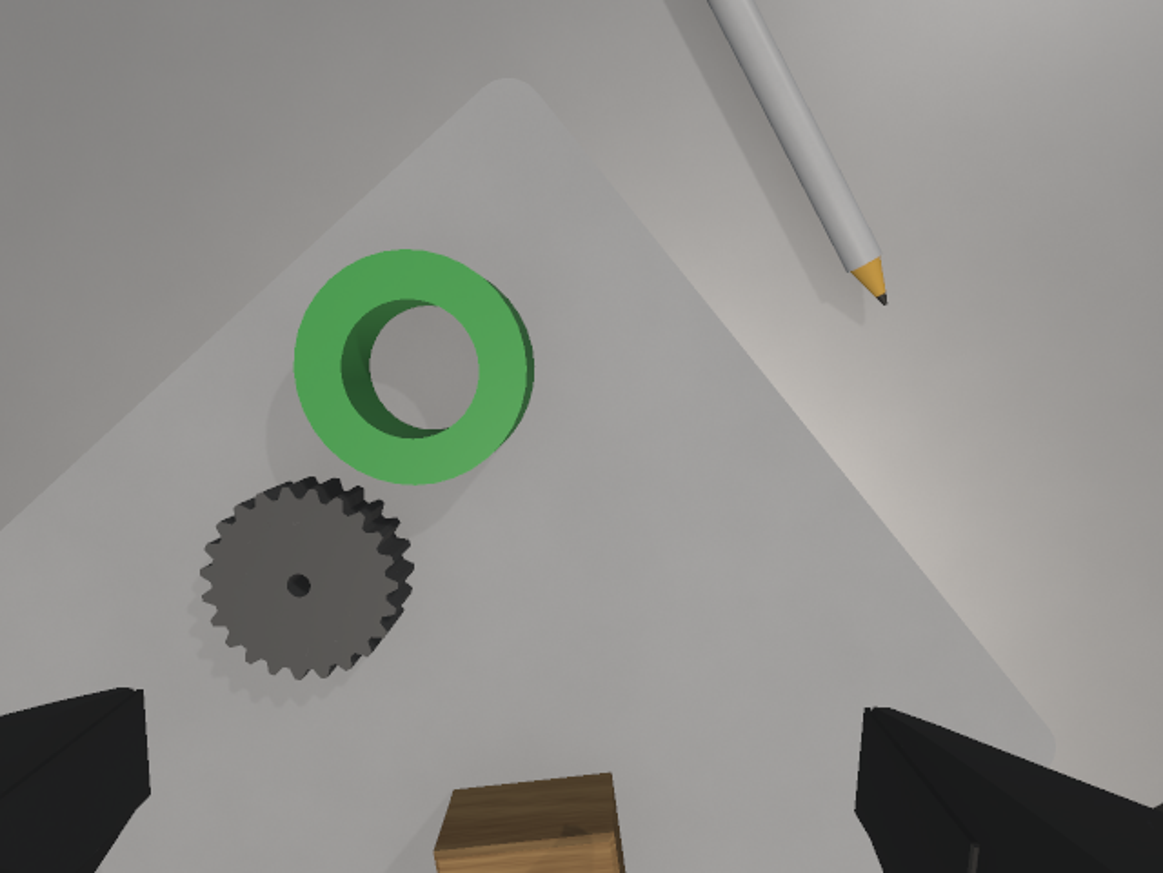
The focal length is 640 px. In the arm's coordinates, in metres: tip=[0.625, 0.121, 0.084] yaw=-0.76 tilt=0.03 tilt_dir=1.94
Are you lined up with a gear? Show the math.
Gear: at (317, 550)
Going straight down, the gripper lands at: (544, 577)
Error right in the image: about -0.055 m
Error up in the image: about 0.010 m
Image right, in the arm's axes = (cos(yaw), sin(yaw)) = (cos(-0.76), sin(-0.76)) = (0.725, -0.689)
Image up, in the arm's axes = (-sin(yaw), cos(yaw)) = (0.689, 0.725)
Move = error right * image right + error up * image up = -0.055 * (0.725, -0.689) + 0.010 * (0.689, 0.725) = (-0.033, 0.045) m
Goal = tip + move = (0.625, 0.121) + (-0.033, 0.045) = (0.592, 0.166) m
Length of the move = sqrt((-0.033)^2 + 0.045^2) = 0.056 m
Lined up (within 0.02 m)? 0.056 >= 0.02, so no
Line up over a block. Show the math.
Block: at (533, 828)
Going straight down, the gripper lands at: (544, 577)
Error right in the image: about 0.000 m
Error up in the image: about -0.058 m
Image right, in the arm's axes = (cos(yaw), sin(yaw)) = (cos(-0.76), sin(-0.76)) = (0.725, -0.689)
Image up, in the arm's axes = (-sin(yaw), cos(yaw)) = (0.689, 0.725)
Move = error right * image right + error up * image up = 0.000 * (0.725, -0.689) + (-0.058) * (0.689, 0.725) = (-0.040, -0.042) m
Goal = tip + move = (0.625, 0.121) + (-0.040, -0.042) = (0.585, 0.079) m
Length of the move = sqrt((-0.040)^2 + (-0.042)^2) = 0.058 m
Lined up already (within 0.02 m)? 0.058 >= 0.02, so no
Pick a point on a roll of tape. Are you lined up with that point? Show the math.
Roll of tape: at (349, 386)
Going straight down, the gripper lands at: (544, 577)
Error right in the image: about -0.047 m
Error up in the image: about 0.051 m
Image right, in the arm's axes = (cos(yaw), sin(yaw)) = (cos(-0.76), sin(-0.76)) = (0.725, -0.689)
Image up, in the arm's axes = (-sin(yaw), cos(yaw)) = (0.689, 0.725)
Move = error right * image right + error up * image up = -0.047 * (0.725, -0.689) + 0.051 * (0.689, 0.725) = (0.001, 0.069) m
Goal = tip + move = (0.625, 0.121) + (0.001, 0.069) = (0.626, 0.190) m
Length of the move = sqrt(0.001^2 + 0.069^2) = 0.069 m
Lined up (within 0.02 m)? 0.069 >= 0.02, so no
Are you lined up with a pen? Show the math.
Pen: at (802, 140)
Going straight down, the gripper lands at: (544, 577)
Error right in the image: about 0.058 m
Error up in the image: about 0.110 m
Image right, in the arm's axes = (cos(yaw), sin(yaw)) = (cos(-0.76), sin(-0.76)) = (0.725, -0.689)
Image up, in the arm's axes = (-sin(yaw), cos(yaw)) = (0.689, 0.725)
Move = error right * image right + error up * image up = 0.058 * (0.725, -0.689) + 0.110 * (0.689, 0.725) = (0.118, 0.040) m
Goal = tip + move = (0.625, 0.121) + (0.118, 0.040) = (0.743, 0.161) m
Length of the move = sqrt(0.118^2 + 0.040^2) = 0.125 m
Lined up (within 0.02 m)? 0.125 >= 0.02, so no
